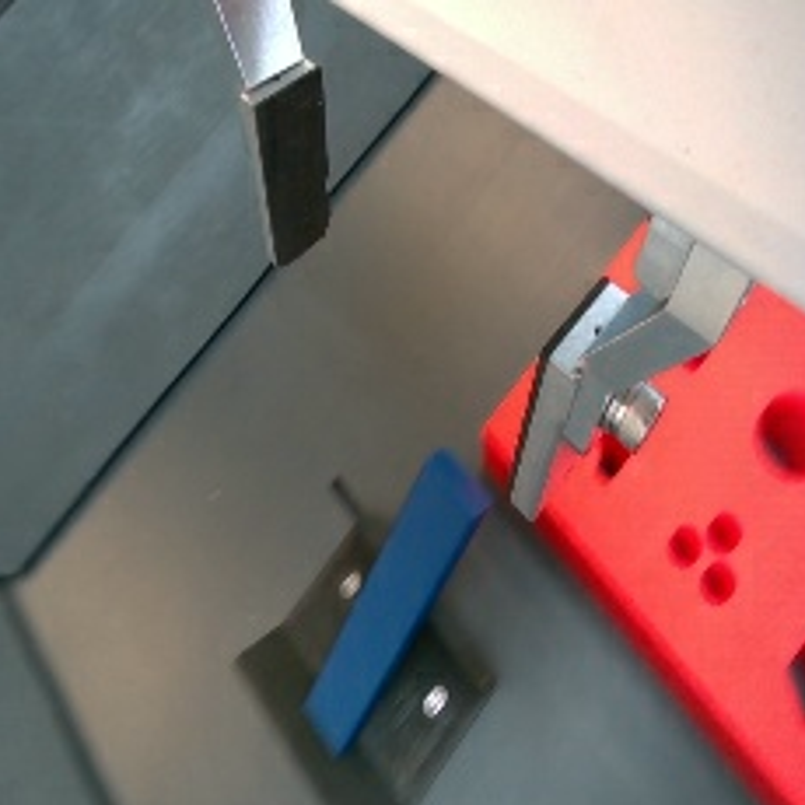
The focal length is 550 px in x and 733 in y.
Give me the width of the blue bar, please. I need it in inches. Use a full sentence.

The blue bar measures 1.4 inches across.

